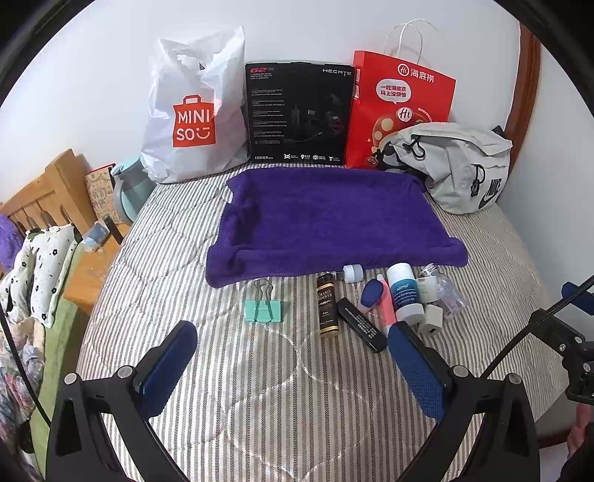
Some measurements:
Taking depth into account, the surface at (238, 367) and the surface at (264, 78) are 47 cm apart.
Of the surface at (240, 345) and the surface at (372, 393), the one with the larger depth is the surface at (240, 345).
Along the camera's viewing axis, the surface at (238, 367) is 22 cm out.
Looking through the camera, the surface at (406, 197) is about 40 cm away.
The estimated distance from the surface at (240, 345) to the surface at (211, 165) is 36 cm.
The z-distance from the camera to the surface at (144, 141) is 37 cm.
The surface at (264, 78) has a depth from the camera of 33 cm.
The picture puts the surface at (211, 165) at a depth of 43 cm.
